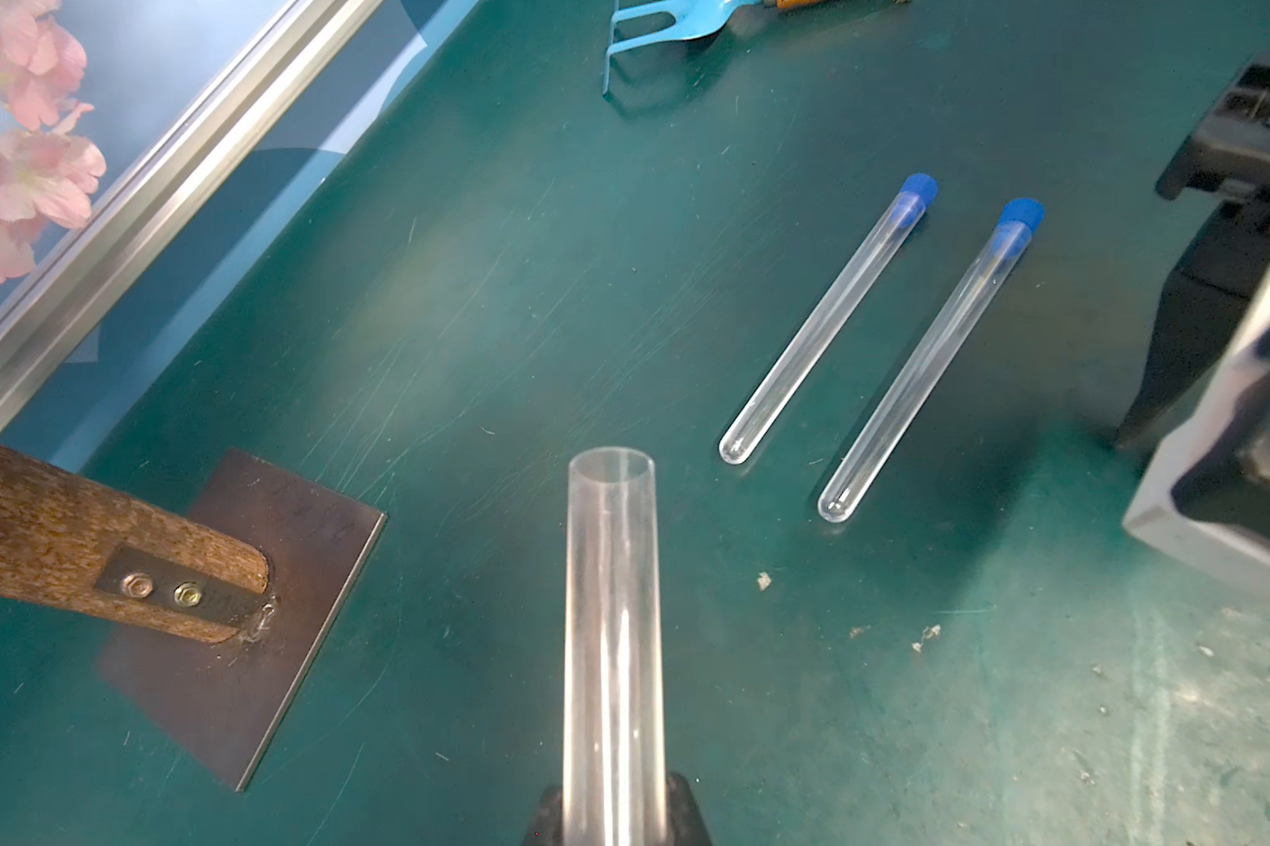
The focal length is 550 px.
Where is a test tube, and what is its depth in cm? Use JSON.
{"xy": [843, 294], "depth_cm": 25.8}
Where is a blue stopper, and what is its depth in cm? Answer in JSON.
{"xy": [1023, 209], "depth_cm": 23.9}
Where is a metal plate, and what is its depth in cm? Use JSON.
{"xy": [218, 692], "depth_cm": 27.7}
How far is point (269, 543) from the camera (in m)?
0.302
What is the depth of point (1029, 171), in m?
0.255
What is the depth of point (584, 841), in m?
0.078
